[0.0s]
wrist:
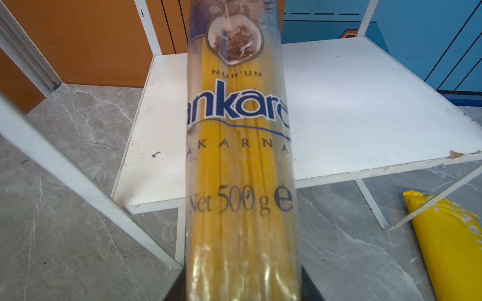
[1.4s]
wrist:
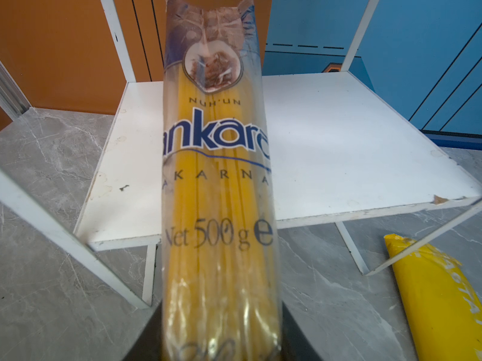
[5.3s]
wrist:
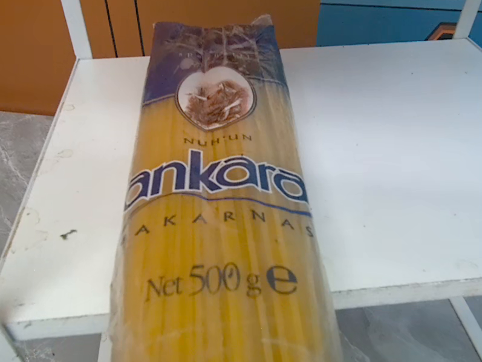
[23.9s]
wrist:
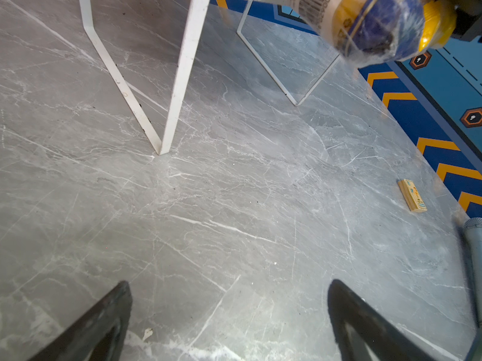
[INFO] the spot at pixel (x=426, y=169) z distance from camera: 20.8 inches
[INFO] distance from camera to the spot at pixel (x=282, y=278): 9.0 inches
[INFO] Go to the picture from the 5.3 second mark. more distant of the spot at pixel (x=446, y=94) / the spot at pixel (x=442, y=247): the spot at pixel (x=446, y=94)
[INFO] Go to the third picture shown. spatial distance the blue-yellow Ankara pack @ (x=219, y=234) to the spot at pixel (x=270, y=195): 1.0 inches
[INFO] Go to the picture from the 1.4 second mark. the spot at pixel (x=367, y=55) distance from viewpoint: 15.1 inches
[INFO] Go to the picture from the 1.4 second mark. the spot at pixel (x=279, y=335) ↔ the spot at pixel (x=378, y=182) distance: 5.8 inches
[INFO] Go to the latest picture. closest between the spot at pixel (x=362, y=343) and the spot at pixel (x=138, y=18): the spot at pixel (x=362, y=343)
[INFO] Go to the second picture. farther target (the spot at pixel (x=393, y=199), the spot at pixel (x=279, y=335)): the spot at pixel (x=393, y=199)
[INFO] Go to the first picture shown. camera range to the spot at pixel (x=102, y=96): 18.9 inches
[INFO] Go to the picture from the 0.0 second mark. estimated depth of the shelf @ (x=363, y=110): 6.9 inches
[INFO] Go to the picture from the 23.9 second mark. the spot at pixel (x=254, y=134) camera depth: 12.2 inches
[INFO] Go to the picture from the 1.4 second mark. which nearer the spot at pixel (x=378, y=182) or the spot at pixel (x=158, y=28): the spot at pixel (x=378, y=182)
